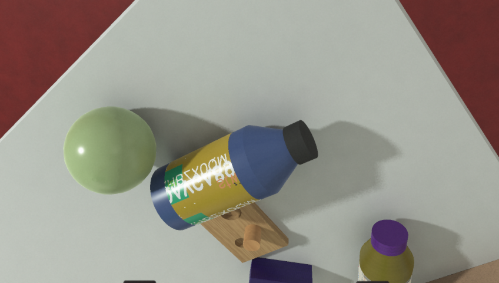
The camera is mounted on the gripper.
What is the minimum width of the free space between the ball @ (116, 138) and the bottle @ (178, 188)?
around 0.2 in
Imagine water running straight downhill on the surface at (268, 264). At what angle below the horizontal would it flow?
around 90 deg
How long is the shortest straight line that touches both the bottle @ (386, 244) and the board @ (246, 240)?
around 2.6 in
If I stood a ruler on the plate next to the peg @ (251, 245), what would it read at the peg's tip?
around 0.7 in
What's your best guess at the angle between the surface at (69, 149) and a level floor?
around 49 deg
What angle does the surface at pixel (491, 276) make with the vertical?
around 0 deg
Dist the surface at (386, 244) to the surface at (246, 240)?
around 4.8 in
